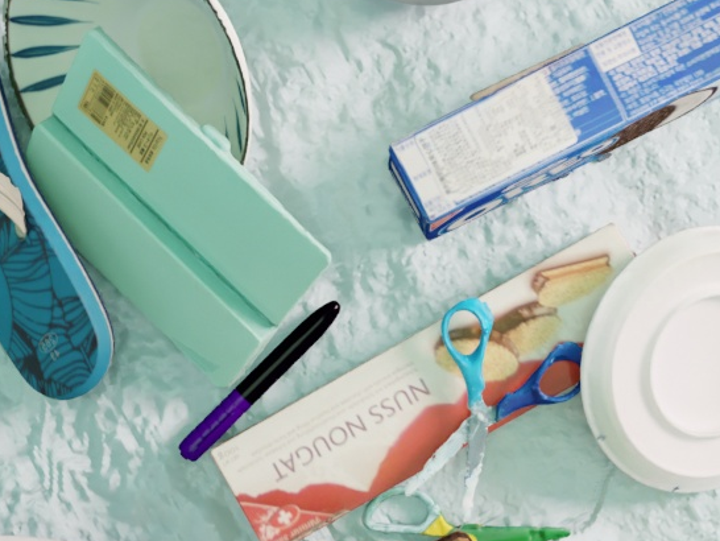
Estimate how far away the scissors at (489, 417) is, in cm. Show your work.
Edge pixels: (483, 300), (409, 495)
True size across the line of sight ~ 11.8 cm
Size in pixels = sqrt((483 - 409)**2 + (495 - 300)**2) = 209 px
Focal length ~ 1210 px
Depth = focal length * true size / size in pixels = 1210 * 11.8 / 209 = 68.3 cm
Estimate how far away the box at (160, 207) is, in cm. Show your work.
Edge pixels: (57, 93), (283, 321)
True size across the line of sight ~ 18.6 cm
Size in pixels = sqrt((283 - 57)**2 + (321 - 93)**2) = 321 px
Depth = focal length * true size / size in pixels = 1210 * 18.6 / 321 = 70.1 cm
